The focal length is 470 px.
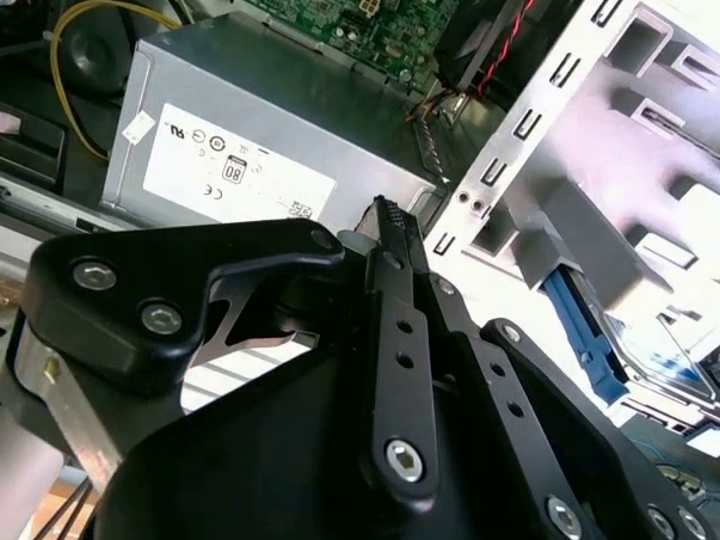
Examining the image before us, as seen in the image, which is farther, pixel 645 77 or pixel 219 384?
pixel 219 384

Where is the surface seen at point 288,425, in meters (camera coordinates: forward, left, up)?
(0.070, 0.011, -0.023)

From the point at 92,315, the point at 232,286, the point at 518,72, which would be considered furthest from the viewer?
the point at 518,72

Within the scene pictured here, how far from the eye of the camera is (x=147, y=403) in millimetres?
71

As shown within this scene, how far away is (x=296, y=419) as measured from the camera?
72 mm

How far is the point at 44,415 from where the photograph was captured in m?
0.08

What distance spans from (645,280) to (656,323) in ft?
0.46

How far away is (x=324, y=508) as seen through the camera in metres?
0.06

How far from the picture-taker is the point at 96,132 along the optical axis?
0.30m

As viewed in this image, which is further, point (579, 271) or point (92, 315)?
point (579, 271)

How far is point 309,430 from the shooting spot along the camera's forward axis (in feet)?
0.23

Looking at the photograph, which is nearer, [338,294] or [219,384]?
[338,294]

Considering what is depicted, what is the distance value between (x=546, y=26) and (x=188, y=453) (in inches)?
7.01

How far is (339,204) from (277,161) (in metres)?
0.03

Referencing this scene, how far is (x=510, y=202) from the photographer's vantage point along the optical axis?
0.38m

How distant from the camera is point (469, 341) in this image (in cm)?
10.0

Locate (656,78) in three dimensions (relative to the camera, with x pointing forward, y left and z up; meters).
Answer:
(0.317, -0.201, 0.130)

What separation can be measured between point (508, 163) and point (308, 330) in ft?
0.38

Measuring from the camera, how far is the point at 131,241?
8.5cm

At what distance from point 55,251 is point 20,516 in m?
0.44

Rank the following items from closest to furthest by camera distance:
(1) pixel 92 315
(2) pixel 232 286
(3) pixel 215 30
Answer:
(1) pixel 92 315
(2) pixel 232 286
(3) pixel 215 30

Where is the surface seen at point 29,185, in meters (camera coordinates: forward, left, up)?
(0.205, 0.147, 0.037)

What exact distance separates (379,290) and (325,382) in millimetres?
27
